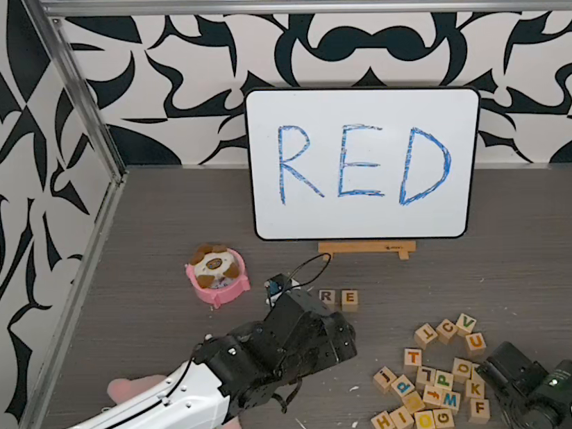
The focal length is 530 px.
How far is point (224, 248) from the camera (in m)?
1.001
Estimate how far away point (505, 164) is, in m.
1.266
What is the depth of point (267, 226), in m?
1.022
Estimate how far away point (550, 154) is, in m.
1.257
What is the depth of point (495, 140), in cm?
120.5
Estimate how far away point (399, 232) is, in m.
1.023
